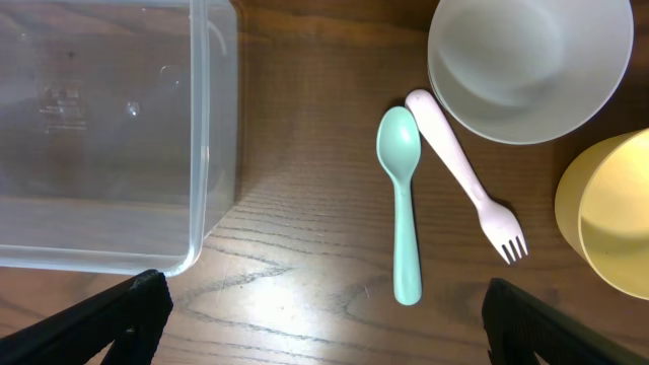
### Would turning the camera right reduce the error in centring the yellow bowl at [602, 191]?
yes

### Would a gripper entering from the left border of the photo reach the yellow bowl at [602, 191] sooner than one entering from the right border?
no

